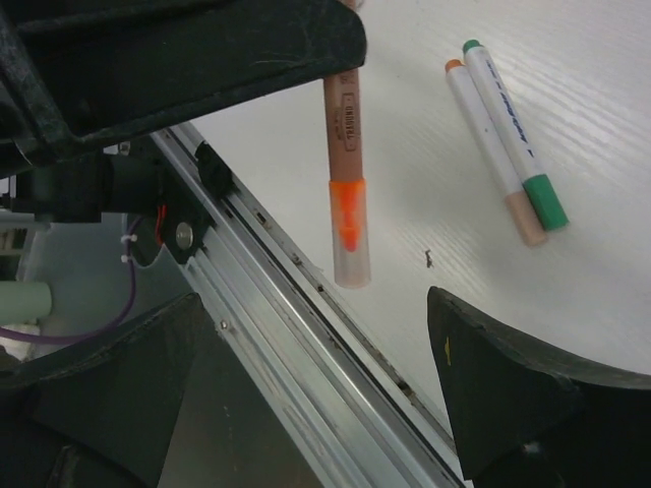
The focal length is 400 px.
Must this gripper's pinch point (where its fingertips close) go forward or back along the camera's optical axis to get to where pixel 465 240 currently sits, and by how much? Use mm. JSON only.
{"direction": "forward", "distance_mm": 99}

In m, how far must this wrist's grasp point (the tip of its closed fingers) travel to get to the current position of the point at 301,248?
0.184

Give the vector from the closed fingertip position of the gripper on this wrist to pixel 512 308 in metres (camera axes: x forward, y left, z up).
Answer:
(0.082, -0.112, -0.017)

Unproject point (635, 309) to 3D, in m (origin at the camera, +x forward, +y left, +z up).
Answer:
(0.196, -0.152, -0.031)

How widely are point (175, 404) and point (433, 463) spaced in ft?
0.717

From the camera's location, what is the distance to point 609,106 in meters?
0.200

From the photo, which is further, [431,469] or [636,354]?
[431,469]

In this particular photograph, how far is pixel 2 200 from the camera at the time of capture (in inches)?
13.08

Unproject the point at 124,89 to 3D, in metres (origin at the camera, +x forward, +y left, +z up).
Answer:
(0.092, 0.047, 0.036)

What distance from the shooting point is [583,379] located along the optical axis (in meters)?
0.064

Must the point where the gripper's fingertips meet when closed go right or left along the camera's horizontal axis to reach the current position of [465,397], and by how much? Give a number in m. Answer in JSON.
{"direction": "right", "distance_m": 0.042}

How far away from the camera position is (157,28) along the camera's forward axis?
9.1 centimetres

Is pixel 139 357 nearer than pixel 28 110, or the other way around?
pixel 28 110

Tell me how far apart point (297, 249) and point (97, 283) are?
379 millimetres

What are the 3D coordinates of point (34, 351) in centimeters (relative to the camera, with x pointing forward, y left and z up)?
(71.2, 52.6, -18.8)

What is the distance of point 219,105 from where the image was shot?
96 mm

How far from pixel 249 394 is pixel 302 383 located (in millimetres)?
69

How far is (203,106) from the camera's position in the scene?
3.69 inches

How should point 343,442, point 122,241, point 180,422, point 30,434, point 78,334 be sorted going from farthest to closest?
point 78,334
point 122,241
point 180,422
point 343,442
point 30,434

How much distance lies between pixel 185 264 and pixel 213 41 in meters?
0.366

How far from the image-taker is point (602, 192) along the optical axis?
20.3cm

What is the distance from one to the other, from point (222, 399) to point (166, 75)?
36.7 centimetres

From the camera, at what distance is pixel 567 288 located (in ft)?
0.702

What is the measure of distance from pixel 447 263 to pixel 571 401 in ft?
0.659

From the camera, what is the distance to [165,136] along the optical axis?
1.493ft

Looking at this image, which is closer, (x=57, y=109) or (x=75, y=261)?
(x=57, y=109)

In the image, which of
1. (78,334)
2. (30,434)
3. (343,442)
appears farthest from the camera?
(78,334)
